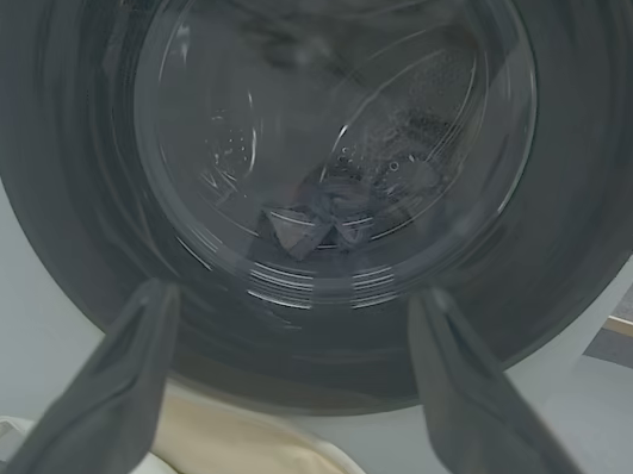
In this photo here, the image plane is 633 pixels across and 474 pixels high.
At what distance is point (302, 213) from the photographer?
1.707 feet

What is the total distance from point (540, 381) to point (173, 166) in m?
0.397

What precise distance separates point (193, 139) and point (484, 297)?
27.3 cm

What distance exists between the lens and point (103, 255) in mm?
456

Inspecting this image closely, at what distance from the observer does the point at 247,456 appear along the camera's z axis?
1.872 feet

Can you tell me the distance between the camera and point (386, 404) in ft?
1.731

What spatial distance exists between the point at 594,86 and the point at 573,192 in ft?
0.264

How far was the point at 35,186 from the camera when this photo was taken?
428mm

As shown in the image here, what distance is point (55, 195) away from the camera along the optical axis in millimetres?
432

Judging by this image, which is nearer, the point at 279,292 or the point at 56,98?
the point at 56,98

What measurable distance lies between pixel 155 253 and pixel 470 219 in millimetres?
263

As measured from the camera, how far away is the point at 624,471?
102.4 centimetres

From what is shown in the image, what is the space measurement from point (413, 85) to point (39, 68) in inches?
10.66

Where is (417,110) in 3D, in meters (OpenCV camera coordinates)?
(0.080, -0.101, 0.472)

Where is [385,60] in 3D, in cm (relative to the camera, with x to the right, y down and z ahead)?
(5.2, -13.6, 45.4)

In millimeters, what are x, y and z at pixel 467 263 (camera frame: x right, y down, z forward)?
(126, 23, 500)

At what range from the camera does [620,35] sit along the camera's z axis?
15.54 inches

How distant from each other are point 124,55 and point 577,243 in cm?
37.2

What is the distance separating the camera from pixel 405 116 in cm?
47.6
